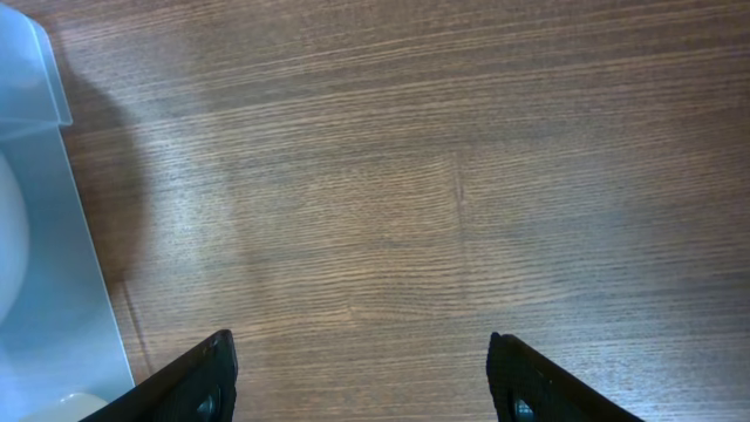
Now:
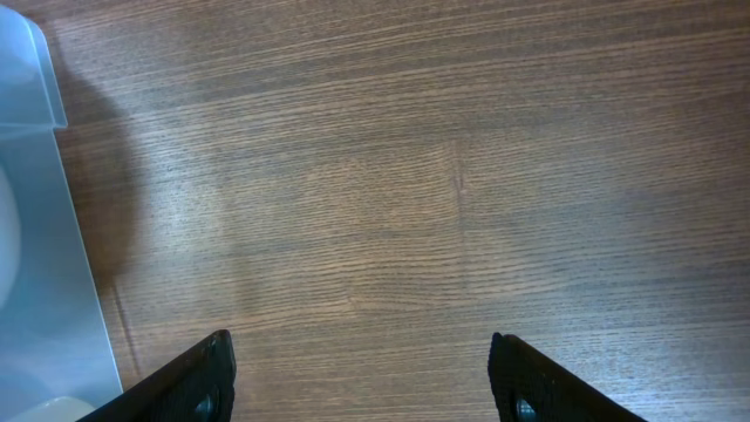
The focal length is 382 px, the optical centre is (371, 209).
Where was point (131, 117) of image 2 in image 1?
[137, 127]
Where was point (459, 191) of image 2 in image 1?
[460, 202]
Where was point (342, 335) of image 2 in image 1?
[342, 345]
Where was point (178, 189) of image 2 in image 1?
[181, 198]
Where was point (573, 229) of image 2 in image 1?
[572, 240]
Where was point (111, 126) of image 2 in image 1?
[117, 134]
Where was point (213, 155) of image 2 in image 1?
[217, 164]
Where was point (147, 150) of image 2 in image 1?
[151, 159]
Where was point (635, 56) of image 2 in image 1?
[633, 71]
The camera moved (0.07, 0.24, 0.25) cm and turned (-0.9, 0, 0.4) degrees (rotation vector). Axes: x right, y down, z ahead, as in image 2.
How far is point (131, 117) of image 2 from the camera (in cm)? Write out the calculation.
Match in image 1: (137, 127)
Lens distortion: small
Corrected for the turn = (137, 127) rotated by (0.9, 0, -0.4) degrees = (136, 122)
Disparity in x = 136 - 131 = 5 px, too small to triangulate
Estimated depth ≈ 24.0 cm
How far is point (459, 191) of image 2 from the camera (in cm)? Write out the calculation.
Match in image 1: (460, 202)
Lens distortion: small
Corrected for the turn = (460, 202) rotated by (0.9, 0, -0.4) degrees = (460, 195)
Disparity in y = 195 - 191 = 4 px, too small to triangulate
Estimated depth ≈ 23.3 cm
